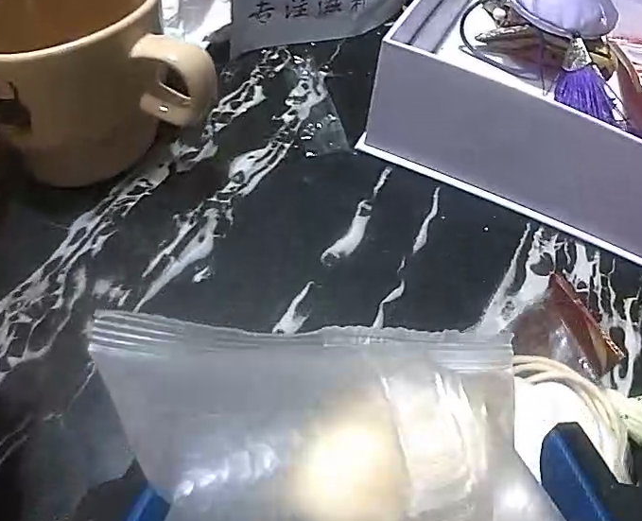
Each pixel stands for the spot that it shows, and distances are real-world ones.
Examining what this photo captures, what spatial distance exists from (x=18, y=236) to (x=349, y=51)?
0.666 feet

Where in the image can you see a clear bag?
(321,483)

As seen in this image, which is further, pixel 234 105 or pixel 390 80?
pixel 234 105

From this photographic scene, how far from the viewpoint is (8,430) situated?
0.171m

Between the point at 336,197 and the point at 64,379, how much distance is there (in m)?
0.131

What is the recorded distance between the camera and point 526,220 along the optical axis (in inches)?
9.62

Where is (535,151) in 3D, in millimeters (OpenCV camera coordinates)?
(85, -44, 219)

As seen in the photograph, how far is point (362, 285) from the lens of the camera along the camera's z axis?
8.59 inches

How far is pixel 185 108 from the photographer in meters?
0.212

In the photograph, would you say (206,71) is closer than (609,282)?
Yes

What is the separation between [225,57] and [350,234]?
14.0 cm

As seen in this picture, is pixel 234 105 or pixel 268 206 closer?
pixel 268 206

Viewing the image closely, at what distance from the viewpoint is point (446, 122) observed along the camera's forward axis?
0.229 metres

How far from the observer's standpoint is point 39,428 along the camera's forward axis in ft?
0.567

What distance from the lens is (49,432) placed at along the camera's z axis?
17.3 cm

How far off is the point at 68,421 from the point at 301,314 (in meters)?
0.091

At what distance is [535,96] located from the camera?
0.201m

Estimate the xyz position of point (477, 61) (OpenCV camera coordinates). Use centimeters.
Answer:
(8.9, -11.5, 31.2)
